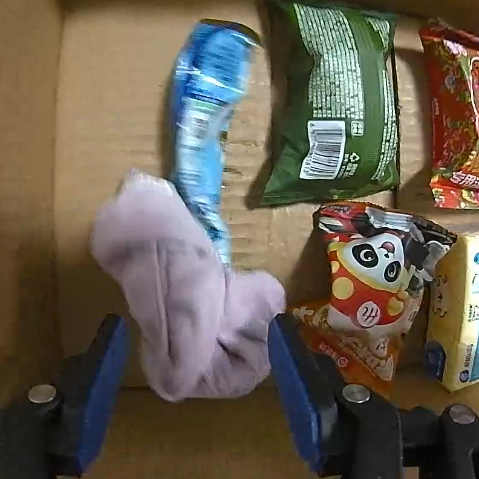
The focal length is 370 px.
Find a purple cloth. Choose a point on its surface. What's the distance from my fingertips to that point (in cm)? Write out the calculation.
Where the fingertips would meet: pixel (193, 322), depth ~ 13.1 cm
Purple cloth: pixel (201, 314), depth ~ 13.1 cm
Ahead = object depth - fingertip depth = 13.1 - 13.1 = 0.0 cm
Right of the fingertips ~ 0.3 cm
Down from the fingertips ~ -0.3 cm
Distance = sqrt(ahead**2 + right**2 + down**2) = sqrt(0.0**2 + 0.3**2 + (-0.3)**2) = 0.4 cm
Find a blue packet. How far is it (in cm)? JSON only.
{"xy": [211, 71], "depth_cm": 16.3}
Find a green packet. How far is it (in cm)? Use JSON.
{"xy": [338, 123], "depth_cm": 15.6}
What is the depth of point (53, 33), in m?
0.170
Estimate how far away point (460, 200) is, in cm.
17.1
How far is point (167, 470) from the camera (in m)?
0.136
